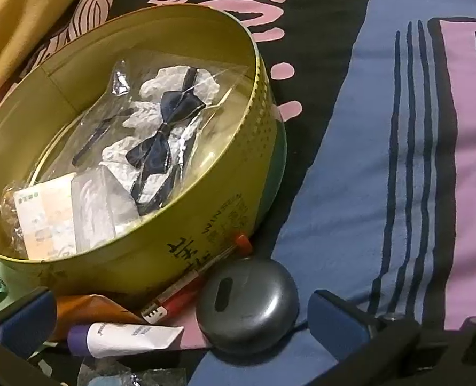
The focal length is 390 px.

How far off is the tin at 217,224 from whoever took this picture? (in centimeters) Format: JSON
{"answer_cm": 24.0}
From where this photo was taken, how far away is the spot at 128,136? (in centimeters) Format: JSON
{"answer_cm": 35.6}
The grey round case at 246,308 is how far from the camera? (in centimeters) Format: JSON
{"answer_cm": 21.5}
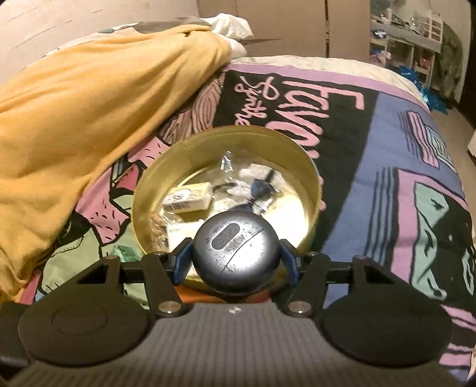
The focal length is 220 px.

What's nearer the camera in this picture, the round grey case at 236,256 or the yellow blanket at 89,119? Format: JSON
{"answer": "round grey case"}
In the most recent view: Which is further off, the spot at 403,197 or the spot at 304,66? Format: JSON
{"answer": "spot at 304,66"}
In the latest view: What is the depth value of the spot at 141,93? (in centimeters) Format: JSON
{"answer_cm": 47.1}
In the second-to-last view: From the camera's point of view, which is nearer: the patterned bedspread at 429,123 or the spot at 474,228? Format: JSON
{"answer": "spot at 474,228"}
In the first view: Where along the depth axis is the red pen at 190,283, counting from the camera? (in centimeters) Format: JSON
{"answer_cm": 24.6}
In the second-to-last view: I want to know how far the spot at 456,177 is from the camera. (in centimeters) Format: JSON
{"answer_cm": 24.1}
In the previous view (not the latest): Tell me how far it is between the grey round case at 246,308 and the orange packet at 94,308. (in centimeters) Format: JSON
{"answer_cm": 9.5}
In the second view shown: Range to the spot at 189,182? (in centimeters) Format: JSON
{"answer_cm": 42.3}
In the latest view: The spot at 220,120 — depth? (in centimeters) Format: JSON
{"answer_cm": 53.8}
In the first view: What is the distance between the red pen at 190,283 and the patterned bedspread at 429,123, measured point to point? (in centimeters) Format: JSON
{"answer_cm": 20.5}
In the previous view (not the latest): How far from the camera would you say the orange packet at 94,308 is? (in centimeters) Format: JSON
{"answer_cm": 22.9}
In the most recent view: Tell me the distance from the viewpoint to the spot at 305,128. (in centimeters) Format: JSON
{"answer_cm": 46.7}
